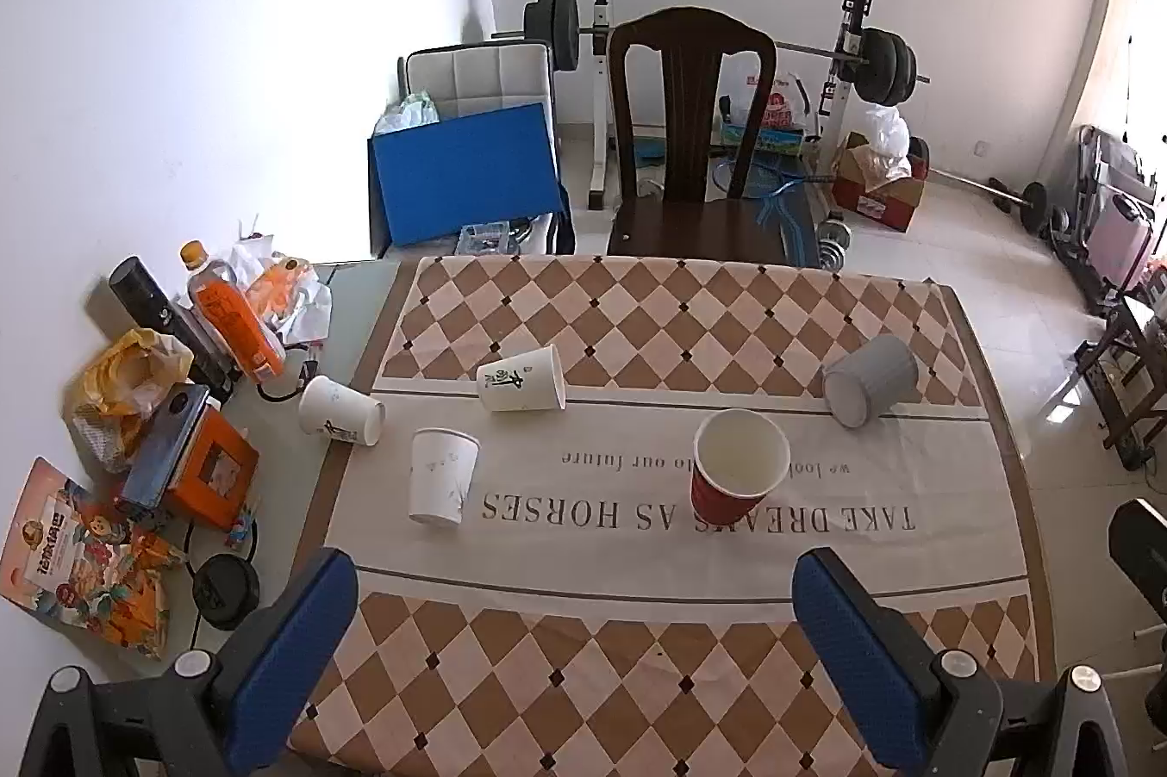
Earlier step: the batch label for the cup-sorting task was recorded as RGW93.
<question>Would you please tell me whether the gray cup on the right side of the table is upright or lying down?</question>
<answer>The gray cup is lying on its side.</answer>
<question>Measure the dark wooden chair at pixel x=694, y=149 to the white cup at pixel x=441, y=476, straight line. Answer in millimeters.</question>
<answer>Approx. 1125 millimeters</answer>
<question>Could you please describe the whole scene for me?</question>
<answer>A table with a diamond-patterned cover holds several paper cups, some standing and some lying on their sides, with snacks, a bottle and other items gathered along the left edge. Two dark gripper arms with blue pads reach in from the bottom of the view. Behind the table are a wooden chair, a blue panel resting on another seat, and a barbell on a rack.</answer>
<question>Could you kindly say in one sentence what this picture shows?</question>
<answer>The picture shows a robot's gripper arms facing a patterned table with paper cups scattered on it, in a room with exercise equipment.</answer>
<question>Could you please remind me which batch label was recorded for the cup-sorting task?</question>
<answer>The recorded batch label was RGW93.</answer>
